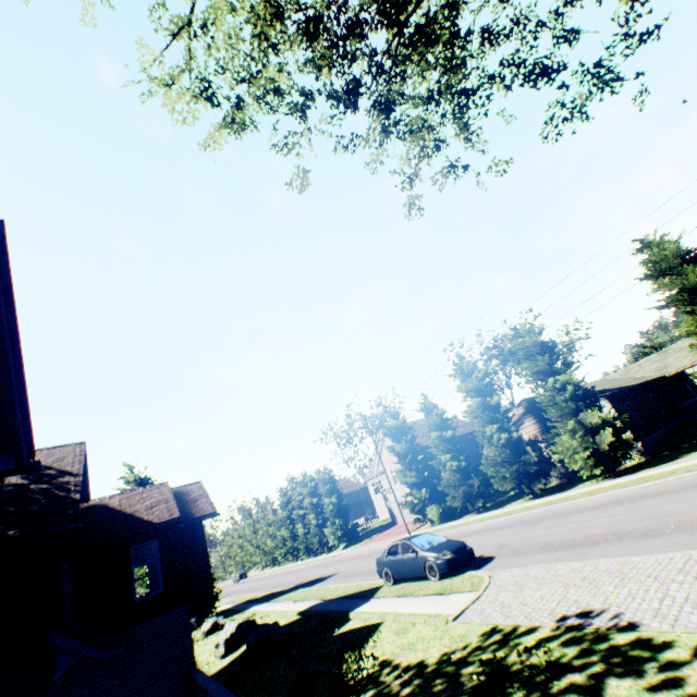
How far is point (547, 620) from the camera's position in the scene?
7.44 metres

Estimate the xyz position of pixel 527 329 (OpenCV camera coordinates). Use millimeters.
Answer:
(12715, -1353, 24734)

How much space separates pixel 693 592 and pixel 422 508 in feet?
94.3

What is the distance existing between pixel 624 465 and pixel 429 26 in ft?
88.2

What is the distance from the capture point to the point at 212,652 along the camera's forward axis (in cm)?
1916

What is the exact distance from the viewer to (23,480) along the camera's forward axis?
12555 millimetres

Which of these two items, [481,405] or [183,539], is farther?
[481,405]

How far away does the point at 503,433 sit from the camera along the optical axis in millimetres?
24781

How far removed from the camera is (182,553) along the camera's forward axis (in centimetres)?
1587

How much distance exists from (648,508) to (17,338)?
1783 cm

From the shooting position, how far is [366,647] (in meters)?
9.92

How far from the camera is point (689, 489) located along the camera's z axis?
1255 cm

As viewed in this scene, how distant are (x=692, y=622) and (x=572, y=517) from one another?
10886 millimetres

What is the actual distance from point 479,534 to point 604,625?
14563 millimetres

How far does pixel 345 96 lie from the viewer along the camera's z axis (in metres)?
10.2

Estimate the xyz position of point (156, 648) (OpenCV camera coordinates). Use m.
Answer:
(-7.44, 11.62, 13.49)

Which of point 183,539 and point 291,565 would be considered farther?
point 291,565

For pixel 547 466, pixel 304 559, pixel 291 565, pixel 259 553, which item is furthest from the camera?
pixel 259 553

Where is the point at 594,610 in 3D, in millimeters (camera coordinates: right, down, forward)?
(4971, 5302, 7055)

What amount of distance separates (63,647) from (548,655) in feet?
38.5

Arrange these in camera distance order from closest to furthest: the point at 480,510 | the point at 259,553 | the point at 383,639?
1. the point at 383,639
2. the point at 480,510
3. the point at 259,553

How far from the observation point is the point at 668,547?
858 cm

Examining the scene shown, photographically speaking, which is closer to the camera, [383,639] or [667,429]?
[383,639]
